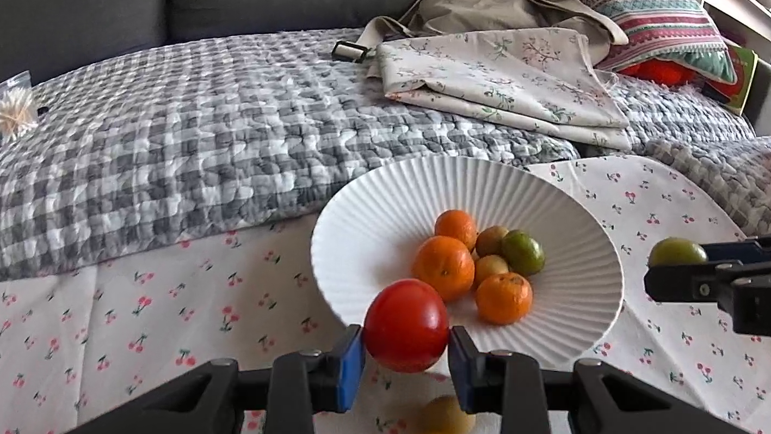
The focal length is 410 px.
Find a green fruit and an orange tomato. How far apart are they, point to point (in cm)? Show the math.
Green fruit: pixel (525, 257), depth ≈ 27.4 cm
Orange tomato: pixel (444, 264), depth ≈ 25.6 cm
Difference across the image ≈ 5.9 cm
Depth difference = 27.4 − 25.6 = 1.8 cm
Total distance = √(difference across the image² + depth difference²) = √(5.9² + 1.8²) = 6.2 cm
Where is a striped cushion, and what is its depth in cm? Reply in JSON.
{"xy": [661, 19], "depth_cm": 50.7}
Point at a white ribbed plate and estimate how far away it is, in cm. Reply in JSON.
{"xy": [368, 233], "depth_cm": 29.6}
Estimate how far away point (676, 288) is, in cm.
15.8
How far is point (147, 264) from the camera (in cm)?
27.9
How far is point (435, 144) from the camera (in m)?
0.37
